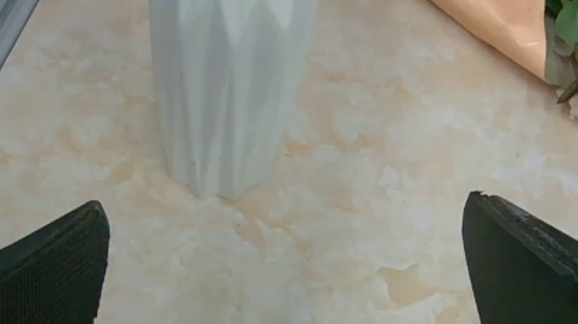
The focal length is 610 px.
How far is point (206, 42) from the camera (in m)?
0.266
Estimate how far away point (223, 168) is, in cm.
37.7
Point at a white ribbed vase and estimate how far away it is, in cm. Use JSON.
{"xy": [236, 6], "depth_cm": 24.5}
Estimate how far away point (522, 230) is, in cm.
11.9
